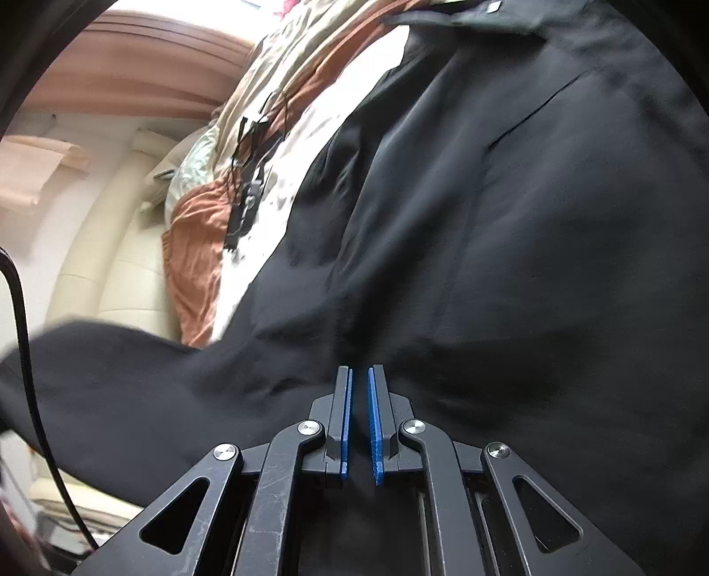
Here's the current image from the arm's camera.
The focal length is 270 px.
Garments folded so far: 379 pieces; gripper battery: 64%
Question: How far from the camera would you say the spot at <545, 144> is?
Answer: 3.6 inches

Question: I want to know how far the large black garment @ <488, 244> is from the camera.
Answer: 4.0 inches

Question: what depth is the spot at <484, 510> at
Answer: 2.1 inches

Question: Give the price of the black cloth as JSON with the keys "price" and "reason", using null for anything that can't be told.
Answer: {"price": null, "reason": "The photo doesn't show what the cloth cost."}

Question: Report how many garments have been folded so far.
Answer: So far, 379 pieces have been folded.

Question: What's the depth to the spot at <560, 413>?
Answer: 3.1 inches

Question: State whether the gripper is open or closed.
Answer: Nearly closed, with a narrow gap

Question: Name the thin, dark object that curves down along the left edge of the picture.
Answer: A black cable

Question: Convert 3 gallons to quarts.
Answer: 12 quarts

